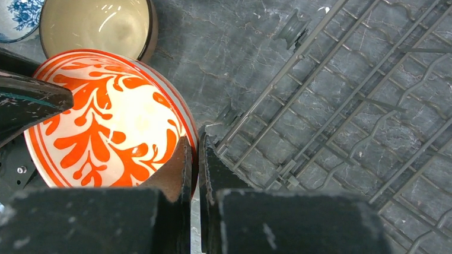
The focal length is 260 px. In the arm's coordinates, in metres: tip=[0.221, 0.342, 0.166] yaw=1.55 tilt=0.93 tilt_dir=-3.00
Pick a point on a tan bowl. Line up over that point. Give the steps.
Tan bowl: at (98, 10)
Where the gripper would land: (225, 130)
Gap right in the image ≈ -0.148 m
Gap up in the image ≈ 0.142 m
Image right, in the arm's axes = (cos(yaw), sin(yaw)) = (cos(1.55), sin(1.55)) = (0.021, 1.000)
Image up, in the arm's axes = (-sin(yaw), cos(yaw)) = (-1.000, 0.021)
Move = gap right * image right + gap up * image up = -0.148 * (0.021, 1.000) + 0.142 * (-1.000, 0.021) = (-0.145, -0.145) m
Target = tip + move = (0.221, 0.342) + (-0.145, -0.145) = (0.076, 0.197) m
Distance to move = sqrt((-0.145)^2 + (-0.145)^2) = 0.205 m
Lined up before the move (within 0.02 m)? 0.205 >= 0.02, so no
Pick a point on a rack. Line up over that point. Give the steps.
Rack: at (342, 129)
Where the gripper would land: (225, 130)
Gap right in the image ≈ 0.126 m
Gap up in the image ≈ 0.002 m
Image right, in the arm's axes = (cos(yaw), sin(yaw)) = (cos(1.55), sin(1.55)) = (0.021, 1.000)
Image up, in the arm's axes = (-sin(yaw), cos(yaw)) = (-1.000, 0.021)
Move = gap right * image right + gap up * image up = 0.126 * (0.021, 1.000) + 0.002 * (-1.000, 0.021) = (0.001, 0.126) m
Target = tip + move = (0.221, 0.342) + (0.001, 0.126) = (0.222, 0.468) m
Distance to move = sqrt(0.001^2 + 0.126^2) = 0.126 m
Lined up before the move (within 0.02 m)? 0.126 >= 0.02, so no
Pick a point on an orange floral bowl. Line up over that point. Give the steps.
Orange floral bowl: at (103, 144)
Where the gripper would land: (225, 130)
Gap right in the image ≈ -0.074 m
Gap up in the image ≈ -0.006 m
Image right, in the arm's axes = (cos(yaw), sin(yaw)) = (cos(1.55), sin(1.55)) = (0.021, 1.000)
Image up, in the arm's axes = (-sin(yaw), cos(yaw)) = (-1.000, 0.021)
Move = gap right * image right + gap up * image up = -0.074 * (0.021, 1.000) + (-0.006) * (-1.000, 0.021) = (0.004, -0.074) m
Target = tip + move = (0.221, 0.342) + (0.004, -0.074) = (0.225, 0.268) m
Distance to move = sqrt(0.004^2 + (-0.074)^2) = 0.074 m
Lined up before the move (within 0.02 m)? 0.074 >= 0.02, so no
